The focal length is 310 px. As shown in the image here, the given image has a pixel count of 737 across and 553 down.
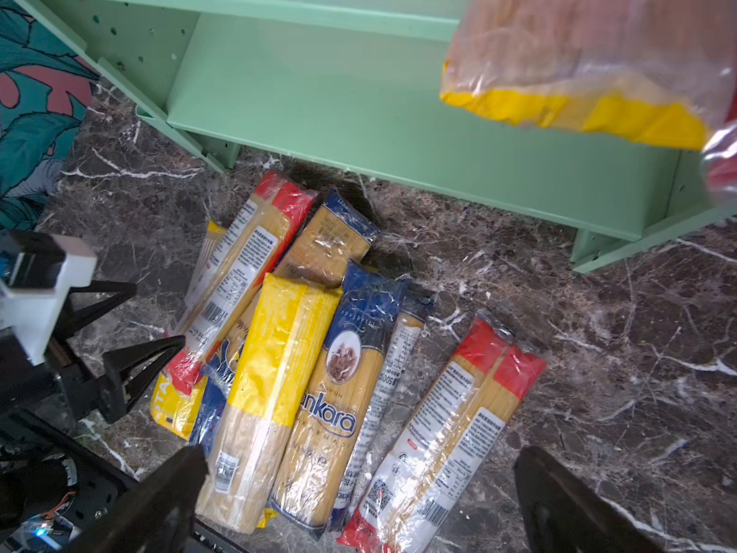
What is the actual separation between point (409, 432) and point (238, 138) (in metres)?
0.36

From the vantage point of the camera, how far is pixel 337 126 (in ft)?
1.03

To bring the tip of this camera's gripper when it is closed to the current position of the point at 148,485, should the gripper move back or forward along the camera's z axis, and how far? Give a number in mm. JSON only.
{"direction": "back", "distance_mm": 21}

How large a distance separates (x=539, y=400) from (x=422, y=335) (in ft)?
0.47

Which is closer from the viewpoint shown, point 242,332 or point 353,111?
point 353,111

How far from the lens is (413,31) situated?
14.7 centimetres

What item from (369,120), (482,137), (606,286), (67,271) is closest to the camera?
(67,271)

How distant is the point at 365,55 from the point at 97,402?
0.40 meters

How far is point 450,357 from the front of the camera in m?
0.38

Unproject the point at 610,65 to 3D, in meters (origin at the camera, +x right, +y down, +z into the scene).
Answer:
(0.072, -0.059, 0.097)

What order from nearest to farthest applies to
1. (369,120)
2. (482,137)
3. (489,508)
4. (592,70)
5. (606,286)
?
(592,70) → (482,137) → (369,120) → (489,508) → (606,286)

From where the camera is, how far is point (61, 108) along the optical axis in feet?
1.86

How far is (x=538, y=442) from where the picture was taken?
34.4 centimetres

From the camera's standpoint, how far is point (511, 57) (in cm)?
10.3

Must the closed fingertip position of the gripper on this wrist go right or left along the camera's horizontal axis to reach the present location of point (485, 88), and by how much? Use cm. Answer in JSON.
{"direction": "right", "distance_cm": 4.3}

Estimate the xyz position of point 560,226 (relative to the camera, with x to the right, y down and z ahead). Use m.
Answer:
(0.230, -0.055, 0.382)

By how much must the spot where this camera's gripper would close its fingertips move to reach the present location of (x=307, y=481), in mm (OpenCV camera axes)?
(-60, 148, 224)

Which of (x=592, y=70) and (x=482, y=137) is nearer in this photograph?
(x=592, y=70)

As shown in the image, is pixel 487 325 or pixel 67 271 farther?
pixel 487 325

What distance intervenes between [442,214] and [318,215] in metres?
0.16

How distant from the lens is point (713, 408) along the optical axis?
32.5 cm

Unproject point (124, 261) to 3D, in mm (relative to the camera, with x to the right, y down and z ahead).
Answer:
(-391, -23, 484)

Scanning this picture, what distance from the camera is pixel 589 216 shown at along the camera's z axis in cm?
25.9

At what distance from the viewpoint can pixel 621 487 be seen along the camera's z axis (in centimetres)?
32.4

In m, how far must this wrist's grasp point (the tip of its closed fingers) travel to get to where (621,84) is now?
0.13

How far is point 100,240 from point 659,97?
66.5 cm

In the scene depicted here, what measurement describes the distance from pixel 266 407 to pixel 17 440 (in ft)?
1.50
